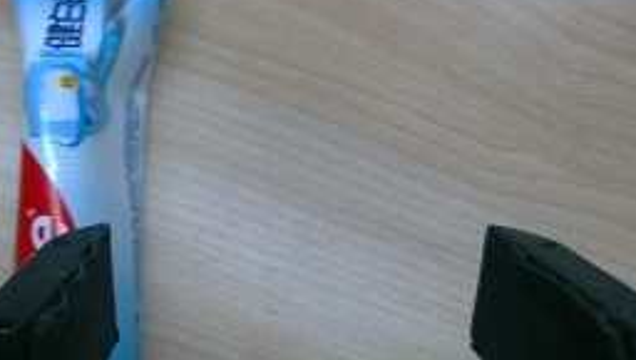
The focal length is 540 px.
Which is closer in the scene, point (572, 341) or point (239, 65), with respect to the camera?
point (572, 341)

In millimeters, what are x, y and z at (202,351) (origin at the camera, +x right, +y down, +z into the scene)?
(-38, 57, 172)

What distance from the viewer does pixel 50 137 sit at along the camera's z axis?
139mm

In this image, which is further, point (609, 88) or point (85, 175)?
point (609, 88)

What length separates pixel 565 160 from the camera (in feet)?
0.770

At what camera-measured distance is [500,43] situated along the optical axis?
0.800 feet

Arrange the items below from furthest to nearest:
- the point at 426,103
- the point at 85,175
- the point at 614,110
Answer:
the point at 614,110
the point at 426,103
the point at 85,175

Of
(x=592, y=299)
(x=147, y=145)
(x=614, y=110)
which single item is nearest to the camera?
(x=592, y=299)

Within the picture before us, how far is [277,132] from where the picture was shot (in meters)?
0.202

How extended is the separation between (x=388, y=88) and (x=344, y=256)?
0.071 metres

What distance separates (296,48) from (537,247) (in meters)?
0.145

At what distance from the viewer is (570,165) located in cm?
23.5

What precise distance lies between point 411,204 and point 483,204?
30 mm

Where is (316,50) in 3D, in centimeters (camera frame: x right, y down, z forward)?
(-0.1, -5.0, 21.7)

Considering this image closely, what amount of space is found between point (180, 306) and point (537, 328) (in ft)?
0.396

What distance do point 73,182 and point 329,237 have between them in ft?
0.302

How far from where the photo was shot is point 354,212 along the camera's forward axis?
0.202 meters

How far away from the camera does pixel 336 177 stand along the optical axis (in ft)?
0.668

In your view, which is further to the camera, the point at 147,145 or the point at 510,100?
the point at 510,100

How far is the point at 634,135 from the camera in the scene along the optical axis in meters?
0.249

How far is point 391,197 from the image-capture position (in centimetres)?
20.7

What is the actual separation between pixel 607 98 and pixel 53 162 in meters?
0.225

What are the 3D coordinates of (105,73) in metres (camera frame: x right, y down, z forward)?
(-0.062, -0.031, 0.154)
